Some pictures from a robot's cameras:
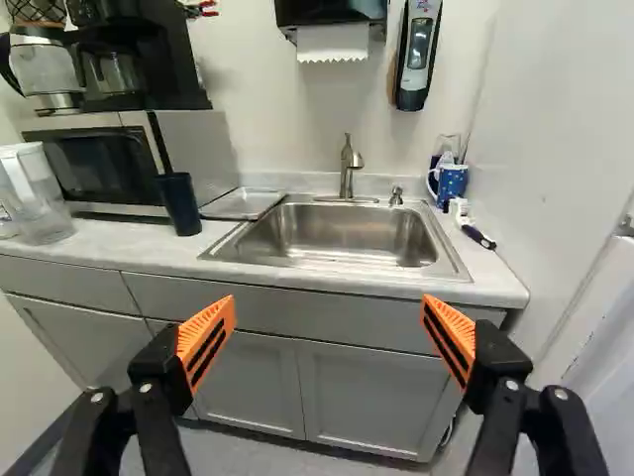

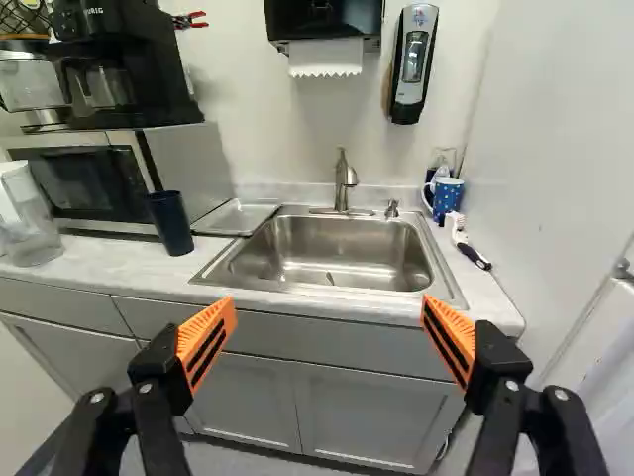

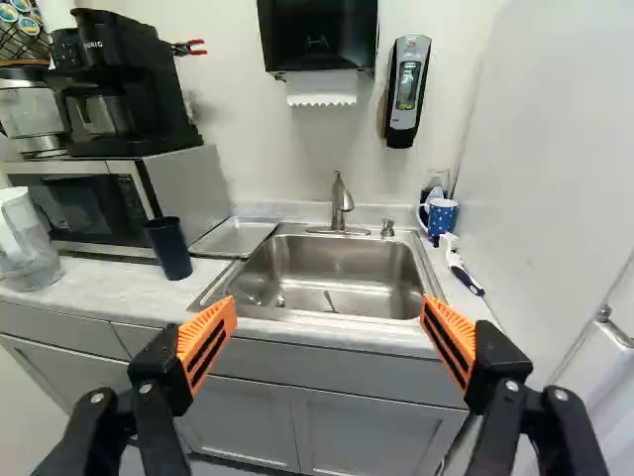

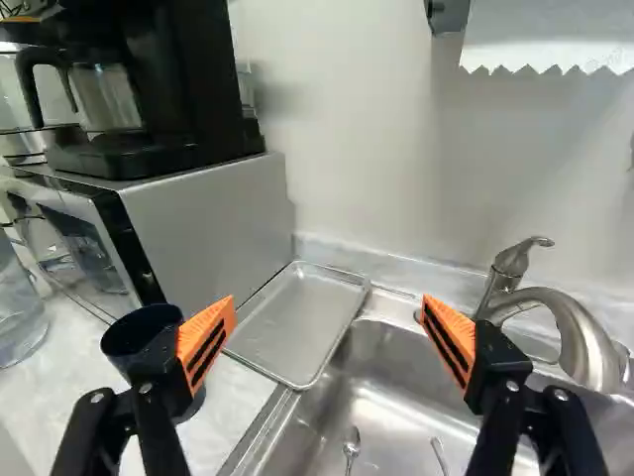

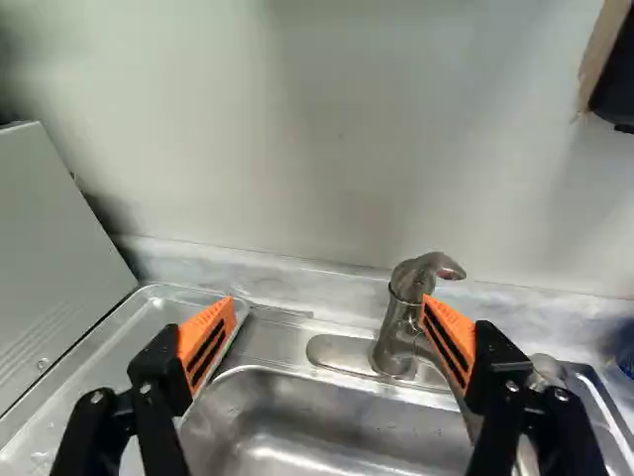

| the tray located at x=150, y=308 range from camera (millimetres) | 448 |
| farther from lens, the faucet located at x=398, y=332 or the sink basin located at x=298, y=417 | sink basin |
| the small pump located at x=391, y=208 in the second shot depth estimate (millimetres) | 872 |
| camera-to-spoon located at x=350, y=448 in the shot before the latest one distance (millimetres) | 478 |
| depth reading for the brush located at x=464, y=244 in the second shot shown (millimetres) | 644 |
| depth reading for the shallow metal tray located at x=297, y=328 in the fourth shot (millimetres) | 496 |
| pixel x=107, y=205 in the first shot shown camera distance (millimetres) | 750 |
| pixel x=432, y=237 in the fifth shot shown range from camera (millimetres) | 344 |
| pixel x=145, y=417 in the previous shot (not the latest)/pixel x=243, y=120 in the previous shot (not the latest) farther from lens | pixel x=243, y=120 in the previous shot (not the latest) |
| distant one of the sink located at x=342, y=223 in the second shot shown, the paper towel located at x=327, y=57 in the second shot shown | sink |
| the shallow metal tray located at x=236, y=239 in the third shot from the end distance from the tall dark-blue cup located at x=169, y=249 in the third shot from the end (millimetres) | 284 |
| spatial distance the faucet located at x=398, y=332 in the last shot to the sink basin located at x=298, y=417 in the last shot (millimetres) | 263 |
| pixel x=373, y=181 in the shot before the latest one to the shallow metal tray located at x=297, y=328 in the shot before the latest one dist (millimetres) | 370 |
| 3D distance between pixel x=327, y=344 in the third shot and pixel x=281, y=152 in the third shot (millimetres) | 749 |
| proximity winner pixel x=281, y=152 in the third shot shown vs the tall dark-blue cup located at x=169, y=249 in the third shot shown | tall dark-blue cup located at x=169, y=249 in the third shot shown |
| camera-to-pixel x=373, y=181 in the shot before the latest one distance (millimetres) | 544 |
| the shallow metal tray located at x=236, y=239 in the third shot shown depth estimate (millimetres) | 890 |
